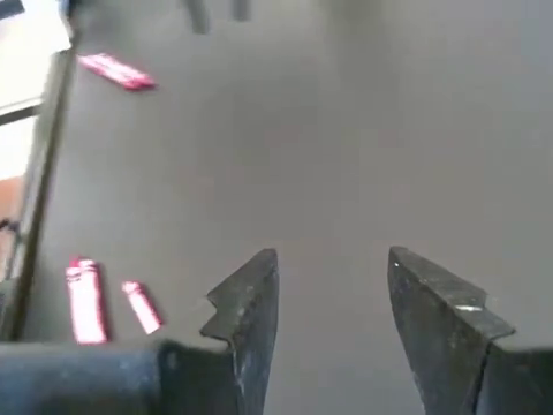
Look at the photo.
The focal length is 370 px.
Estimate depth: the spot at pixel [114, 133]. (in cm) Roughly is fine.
35 centimeters.
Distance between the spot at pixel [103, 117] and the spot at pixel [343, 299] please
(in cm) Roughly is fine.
28 centimeters.
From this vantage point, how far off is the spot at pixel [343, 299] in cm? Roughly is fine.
23 centimeters.
